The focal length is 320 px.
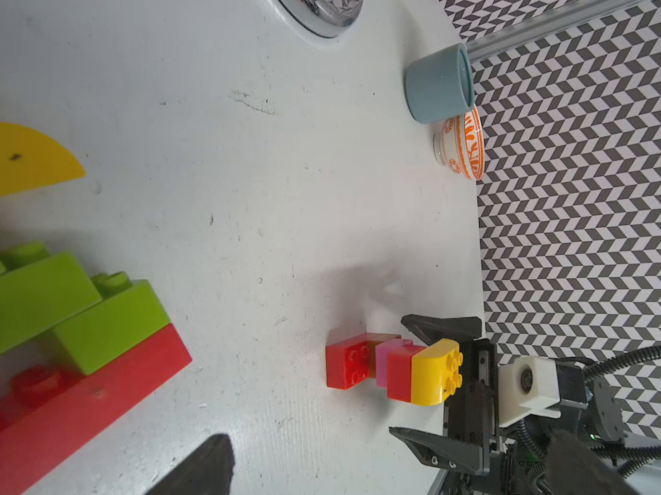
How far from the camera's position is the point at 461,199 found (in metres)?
0.617

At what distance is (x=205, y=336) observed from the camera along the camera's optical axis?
7.73 inches

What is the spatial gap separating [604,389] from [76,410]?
396mm

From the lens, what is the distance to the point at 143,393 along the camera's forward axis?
0.140 meters

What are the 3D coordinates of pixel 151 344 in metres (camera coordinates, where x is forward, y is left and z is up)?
(0.143, 0.072, -0.038)

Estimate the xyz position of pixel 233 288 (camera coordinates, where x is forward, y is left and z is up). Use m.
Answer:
(0.214, 0.059, -0.025)

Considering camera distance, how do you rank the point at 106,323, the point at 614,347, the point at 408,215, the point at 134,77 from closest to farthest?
1. the point at 106,323
2. the point at 134,77
3. the point at 408,215
4. the point at 614,347

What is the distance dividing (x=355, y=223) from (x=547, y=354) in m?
0.616

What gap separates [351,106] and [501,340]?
25.36 inches

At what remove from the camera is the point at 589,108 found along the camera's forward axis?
598 millimetres

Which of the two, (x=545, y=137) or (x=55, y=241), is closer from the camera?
(x=55, y=241)

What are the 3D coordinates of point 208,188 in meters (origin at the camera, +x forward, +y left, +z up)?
(0.206, 0.071, 0.033)

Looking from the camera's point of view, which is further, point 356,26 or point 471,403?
point 356,26

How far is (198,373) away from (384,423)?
0.234m

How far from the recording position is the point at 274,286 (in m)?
0.240

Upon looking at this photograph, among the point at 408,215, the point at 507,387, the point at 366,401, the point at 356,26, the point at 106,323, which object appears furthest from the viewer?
the point at 408,215

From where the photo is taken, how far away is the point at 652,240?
539 mm

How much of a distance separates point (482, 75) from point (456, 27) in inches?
5.21

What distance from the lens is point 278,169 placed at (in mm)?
252

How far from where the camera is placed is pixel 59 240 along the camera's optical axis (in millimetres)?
150

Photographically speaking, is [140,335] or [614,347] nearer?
[140,335]

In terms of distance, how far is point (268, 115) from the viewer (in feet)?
0.812

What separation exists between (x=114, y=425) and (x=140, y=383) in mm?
39
